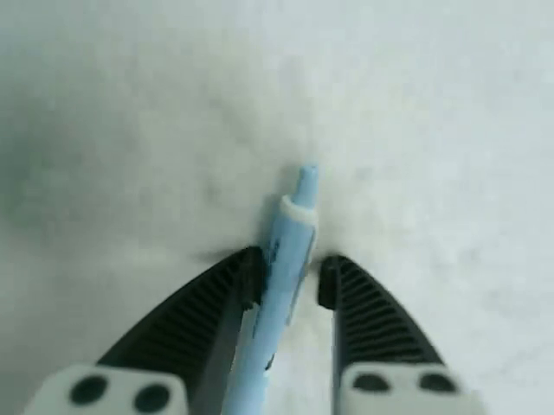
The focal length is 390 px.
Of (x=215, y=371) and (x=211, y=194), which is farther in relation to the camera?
(x=211, y=194)

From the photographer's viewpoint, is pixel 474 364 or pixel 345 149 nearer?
pixel 345 149

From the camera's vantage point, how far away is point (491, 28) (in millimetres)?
105

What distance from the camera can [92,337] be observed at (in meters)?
0.149

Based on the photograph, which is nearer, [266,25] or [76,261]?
[266,25]

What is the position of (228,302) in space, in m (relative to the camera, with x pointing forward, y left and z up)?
(0.107, 0.016, -0.026)

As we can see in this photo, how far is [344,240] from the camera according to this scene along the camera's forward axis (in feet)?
0.436

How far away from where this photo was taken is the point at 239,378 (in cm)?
14.3

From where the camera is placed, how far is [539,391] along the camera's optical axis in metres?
0.164

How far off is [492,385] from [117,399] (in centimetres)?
15.3

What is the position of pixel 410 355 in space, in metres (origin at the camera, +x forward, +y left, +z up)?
(0.086, -0.028, -0.033)

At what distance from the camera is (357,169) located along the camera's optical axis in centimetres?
12.2

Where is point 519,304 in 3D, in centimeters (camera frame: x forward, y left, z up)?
(14.4, -8.6, -3.6)

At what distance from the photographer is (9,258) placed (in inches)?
5.28

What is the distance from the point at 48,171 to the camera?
121 mm

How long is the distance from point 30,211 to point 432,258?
0.135 m

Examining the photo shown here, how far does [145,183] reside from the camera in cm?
12.2

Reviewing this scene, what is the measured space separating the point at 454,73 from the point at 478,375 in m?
0.122

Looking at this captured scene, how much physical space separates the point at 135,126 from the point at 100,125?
1.0 cm

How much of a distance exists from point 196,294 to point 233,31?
71 mm

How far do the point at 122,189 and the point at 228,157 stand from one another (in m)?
0.036
